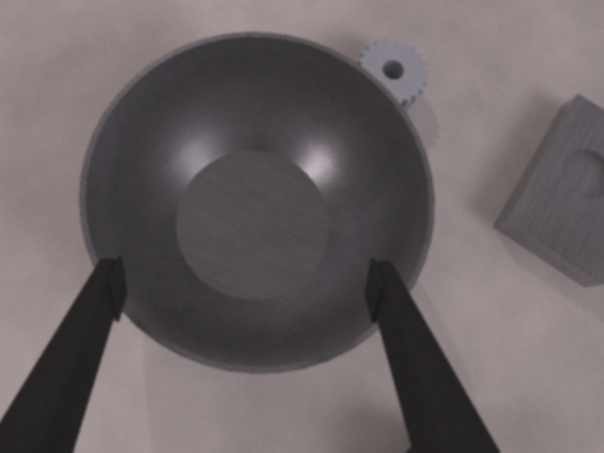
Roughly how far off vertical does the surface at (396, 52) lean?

89°

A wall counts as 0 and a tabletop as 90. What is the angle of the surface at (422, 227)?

5°

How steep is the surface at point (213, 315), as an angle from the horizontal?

48°

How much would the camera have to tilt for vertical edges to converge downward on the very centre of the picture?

16°

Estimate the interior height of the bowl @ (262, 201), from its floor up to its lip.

6.5 cm

